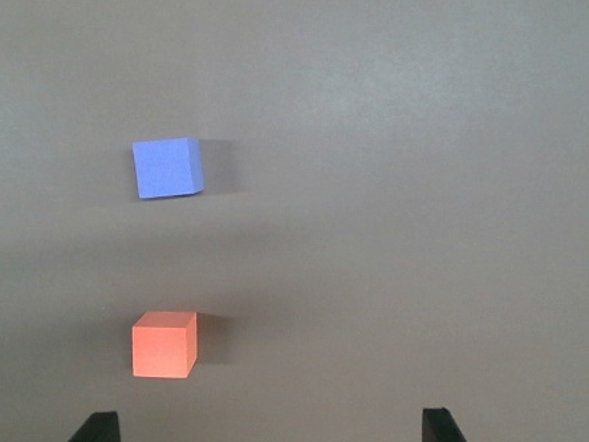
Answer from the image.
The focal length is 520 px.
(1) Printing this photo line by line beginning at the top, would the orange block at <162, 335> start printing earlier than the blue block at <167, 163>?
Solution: no
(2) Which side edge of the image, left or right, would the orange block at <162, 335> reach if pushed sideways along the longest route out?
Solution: right
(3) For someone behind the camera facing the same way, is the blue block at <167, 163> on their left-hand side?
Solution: yes
